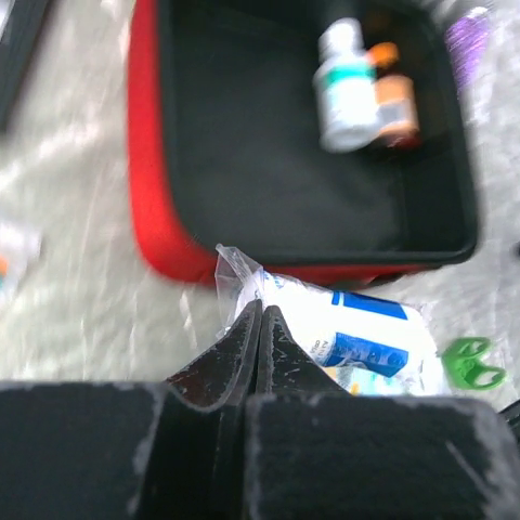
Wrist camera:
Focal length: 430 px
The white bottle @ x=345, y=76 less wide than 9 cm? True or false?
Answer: true
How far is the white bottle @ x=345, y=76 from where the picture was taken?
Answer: approx. 34.5 cm
